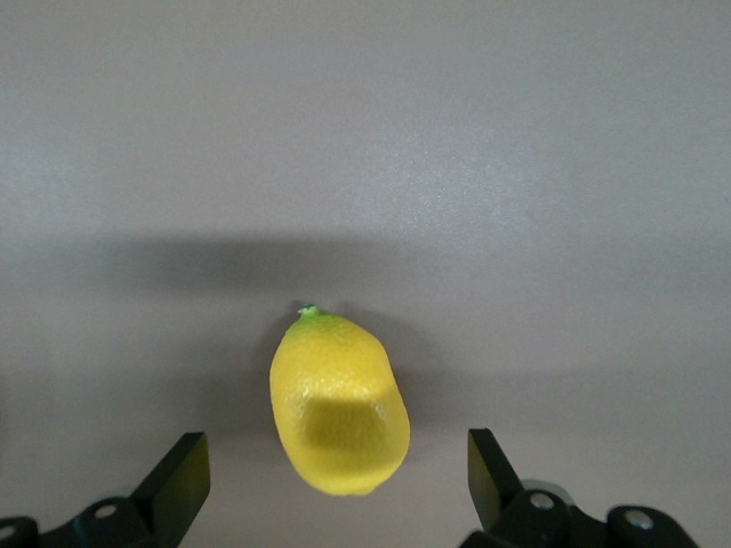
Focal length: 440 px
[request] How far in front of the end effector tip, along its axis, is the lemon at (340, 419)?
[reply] Approx. 1.8 cm.
